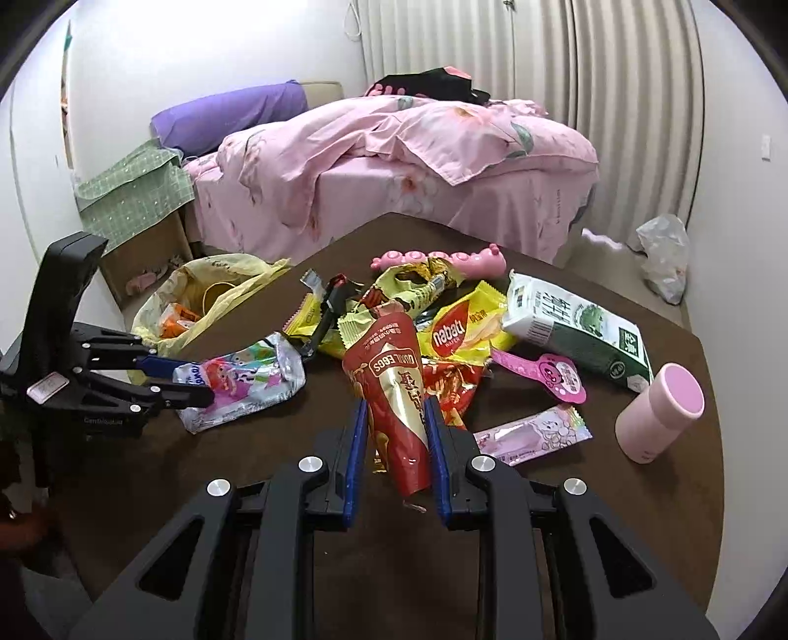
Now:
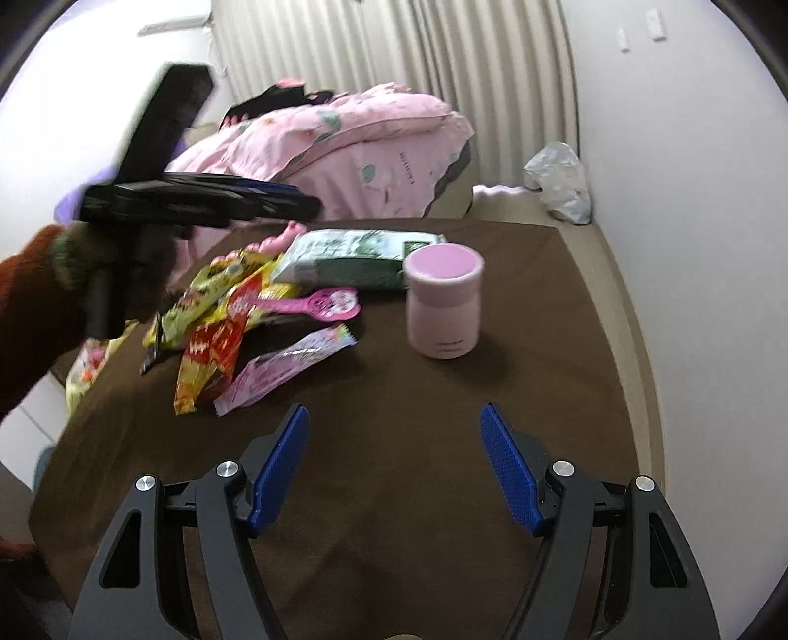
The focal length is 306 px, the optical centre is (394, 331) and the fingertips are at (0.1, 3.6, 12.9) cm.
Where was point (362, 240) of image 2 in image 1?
[586, 311]
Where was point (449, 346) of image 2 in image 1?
[648, 455]
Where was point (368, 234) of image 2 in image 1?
[591, 306]
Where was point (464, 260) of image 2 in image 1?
[695, 392]
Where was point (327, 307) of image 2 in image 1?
[558, 381]
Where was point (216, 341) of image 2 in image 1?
[448, 391]
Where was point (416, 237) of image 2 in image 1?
[627, 325]
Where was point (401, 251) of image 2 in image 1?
[617, 338]
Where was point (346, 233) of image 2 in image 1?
[571, 296]
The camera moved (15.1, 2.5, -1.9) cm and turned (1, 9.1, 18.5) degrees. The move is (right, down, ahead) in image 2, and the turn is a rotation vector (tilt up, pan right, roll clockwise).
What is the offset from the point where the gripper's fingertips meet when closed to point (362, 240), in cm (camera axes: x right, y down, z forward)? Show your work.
Same point in image 1: (586, 311)
Lens distortion: too large to triangulate
Estimated depth ≈ 28.1 cm
Right of the camera ≈ -3.0 cm
Down from the camera ≈ -8.6 cm
From the fingertips = (right, down, depth) − fingertips = (-3.0, -8.6, 28.1) − (0.1, 3.6, 12.9) = (-3.1, -12.2, 15.2) cm
Between the fingers? no
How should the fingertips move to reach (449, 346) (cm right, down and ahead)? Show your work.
Same point in image 1: (648, 455)
Lens distortion: too large to triangulate
Estimated depth ≈ 20.6 cm
Right of the camera = (x − centre x) × depth / focal length = (449 − 394) × 20.6 / 306 = 3.7 cm
Down from the camera = (y − centre y) × depth / focal length = (346 − 331) × 20.6 / 306 = 1.0 cm
From the fingertips = (right, down, depth) − fingertips = (3.7, 1.0, 20.6) − (0.1, 3.6, 12.9) = (3.6, -2.6, 7.7) cm
Between the fingers? no
